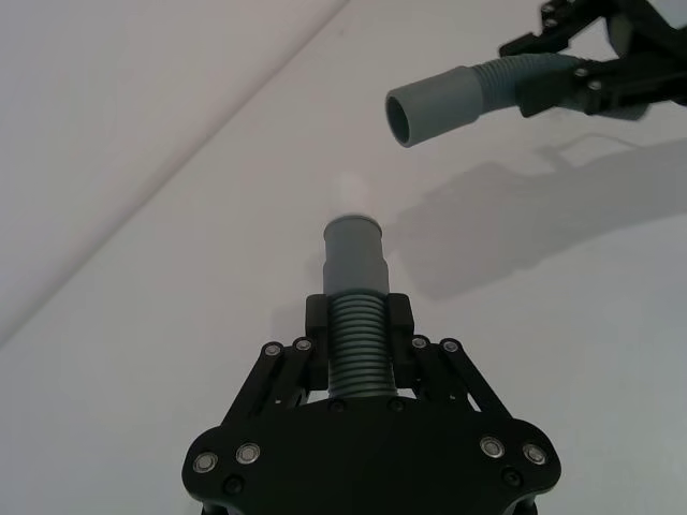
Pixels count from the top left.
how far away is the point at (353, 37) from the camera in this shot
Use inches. Roughly 16.9 in
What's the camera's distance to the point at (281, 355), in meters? Roughly 0.130 m
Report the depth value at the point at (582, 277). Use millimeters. Roughly 219 mm
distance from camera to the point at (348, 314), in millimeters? Roughly 141 mm
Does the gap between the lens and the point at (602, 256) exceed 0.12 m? Yes
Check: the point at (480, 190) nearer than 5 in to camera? No
